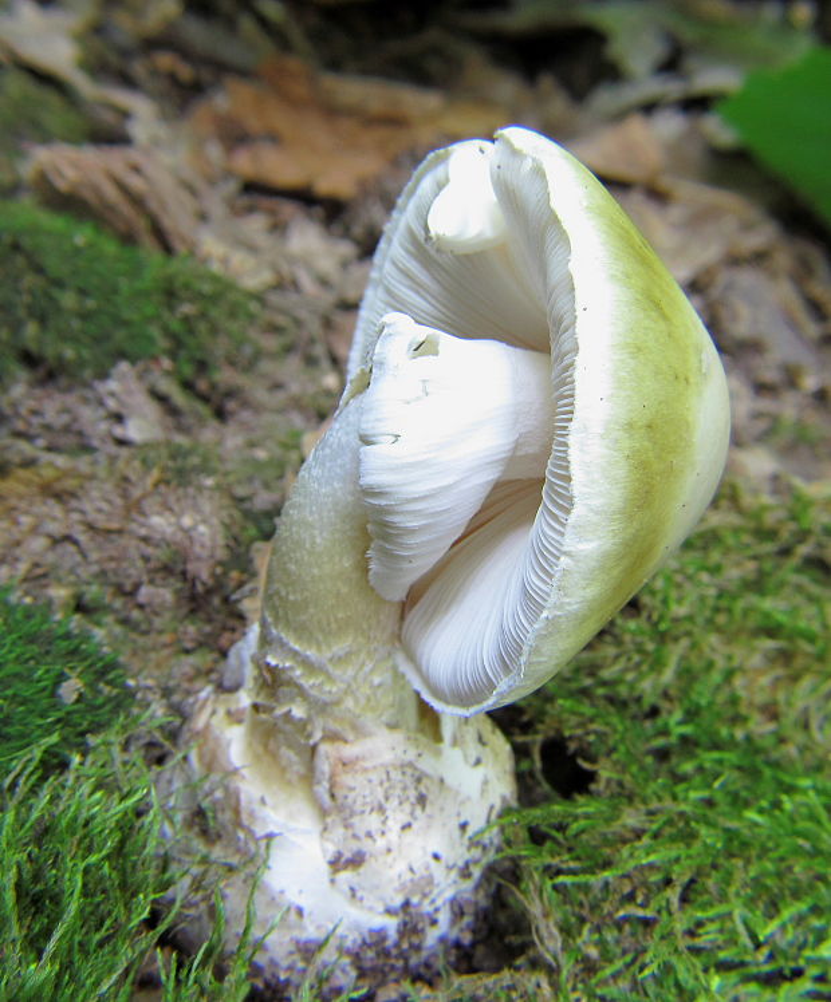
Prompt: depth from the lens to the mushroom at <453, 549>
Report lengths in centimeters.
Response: 13.0 cm or so.

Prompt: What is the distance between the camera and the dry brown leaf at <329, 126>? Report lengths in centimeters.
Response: Estimated at 23.5 cm.

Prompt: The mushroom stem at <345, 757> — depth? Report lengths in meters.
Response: About 0.126 m.

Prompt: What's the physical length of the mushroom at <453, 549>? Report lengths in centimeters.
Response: I'd put the mushroom at <453, 549> at 9.4 cm.

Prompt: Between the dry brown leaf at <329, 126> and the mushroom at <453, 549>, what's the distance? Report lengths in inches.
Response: About 5.5 in, straight-line.

